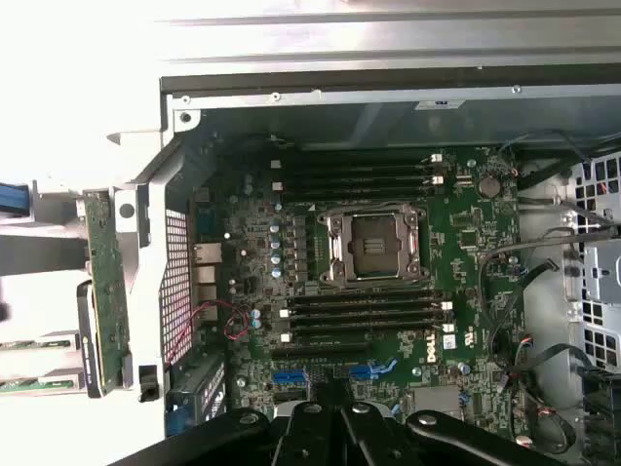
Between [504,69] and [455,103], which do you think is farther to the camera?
[455,103]

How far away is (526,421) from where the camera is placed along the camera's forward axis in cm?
36.1

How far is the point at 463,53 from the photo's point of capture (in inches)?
8.55

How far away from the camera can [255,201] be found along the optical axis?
360mm

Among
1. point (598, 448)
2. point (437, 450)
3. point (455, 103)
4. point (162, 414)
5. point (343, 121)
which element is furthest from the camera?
point (598, 448)

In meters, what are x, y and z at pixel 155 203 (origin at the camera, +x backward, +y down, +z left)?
(-0.224, -0.017, 0.091)

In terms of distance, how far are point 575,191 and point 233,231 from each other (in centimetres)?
33.6

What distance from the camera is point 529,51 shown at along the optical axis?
8.62 inches

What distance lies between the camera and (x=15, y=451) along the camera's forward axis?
1.192 feet

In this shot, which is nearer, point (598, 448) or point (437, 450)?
point (437, 450)

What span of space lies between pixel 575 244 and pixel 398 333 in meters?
0.195

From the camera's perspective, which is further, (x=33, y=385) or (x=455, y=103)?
(x=33, y=385)

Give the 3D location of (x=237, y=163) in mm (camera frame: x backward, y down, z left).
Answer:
(-360, -65, 68)

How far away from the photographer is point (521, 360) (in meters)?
0.360

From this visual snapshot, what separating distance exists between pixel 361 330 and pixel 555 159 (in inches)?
10.09

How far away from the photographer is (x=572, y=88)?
0.222 metres

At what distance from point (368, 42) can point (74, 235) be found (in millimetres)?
320

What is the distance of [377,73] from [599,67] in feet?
0.425

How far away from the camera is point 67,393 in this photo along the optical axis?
0.362m

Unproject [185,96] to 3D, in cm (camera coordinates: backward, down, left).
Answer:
(-21.2, -7.6, 6.9)

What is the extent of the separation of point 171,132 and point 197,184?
79mm

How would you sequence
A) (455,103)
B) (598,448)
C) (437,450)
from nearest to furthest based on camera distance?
(437,450), (455,103), (598,448)

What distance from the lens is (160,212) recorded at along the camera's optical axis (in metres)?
0.224
